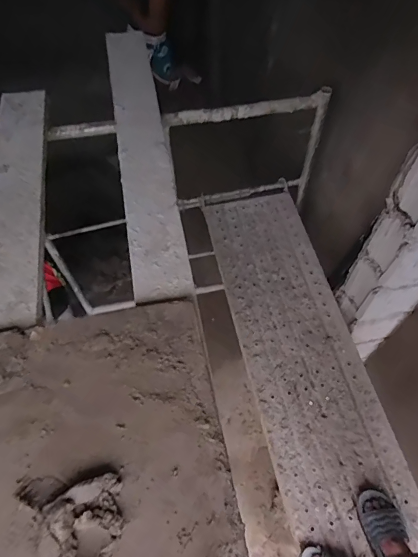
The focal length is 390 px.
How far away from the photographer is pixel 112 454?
0.74 metres

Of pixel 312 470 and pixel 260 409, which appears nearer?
pixel 312 470

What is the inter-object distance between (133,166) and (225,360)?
1.58 metres

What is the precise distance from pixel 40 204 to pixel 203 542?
0.96 m

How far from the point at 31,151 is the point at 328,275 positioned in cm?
126.3

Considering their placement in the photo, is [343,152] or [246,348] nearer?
[246,348]

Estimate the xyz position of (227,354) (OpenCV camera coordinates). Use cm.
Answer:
(12.7, 51.0, 252.3)

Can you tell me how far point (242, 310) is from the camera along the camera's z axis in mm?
1509

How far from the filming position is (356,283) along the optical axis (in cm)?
133.7

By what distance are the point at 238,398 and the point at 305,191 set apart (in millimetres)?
1342

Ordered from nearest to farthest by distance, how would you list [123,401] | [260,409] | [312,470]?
[123,401] < [312,470] < [260,409]

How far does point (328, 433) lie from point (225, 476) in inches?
24.13

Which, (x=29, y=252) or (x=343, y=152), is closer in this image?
(x=29, y=252)

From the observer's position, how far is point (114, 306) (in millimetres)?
2469

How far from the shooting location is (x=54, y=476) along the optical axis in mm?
719

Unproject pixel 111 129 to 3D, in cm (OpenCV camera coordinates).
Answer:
(-34.4, -52.9, 144.4)

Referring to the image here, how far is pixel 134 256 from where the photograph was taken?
1048 mm

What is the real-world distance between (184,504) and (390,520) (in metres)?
0.70

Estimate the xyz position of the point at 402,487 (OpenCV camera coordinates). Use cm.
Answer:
(58.9, 63.5, 110.0)

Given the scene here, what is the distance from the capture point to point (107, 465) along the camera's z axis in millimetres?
727

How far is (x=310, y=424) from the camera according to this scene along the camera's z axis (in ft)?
3.98

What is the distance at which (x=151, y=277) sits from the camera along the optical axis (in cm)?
100.1

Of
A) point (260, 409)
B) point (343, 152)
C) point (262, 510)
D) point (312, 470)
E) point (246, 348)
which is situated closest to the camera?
point (312, 470)
